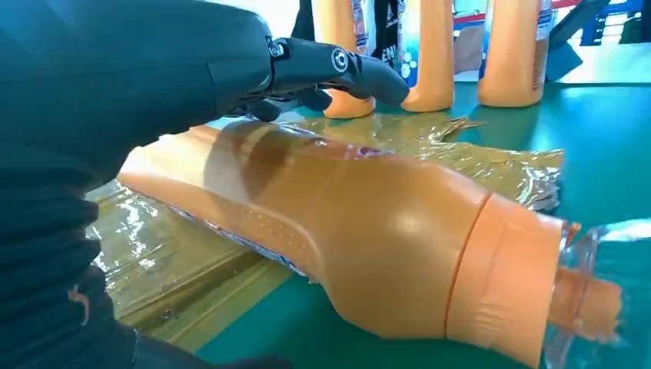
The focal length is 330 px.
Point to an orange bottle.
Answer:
(368, 231)

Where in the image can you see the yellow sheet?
(176, 276)

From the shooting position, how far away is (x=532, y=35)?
389 mm
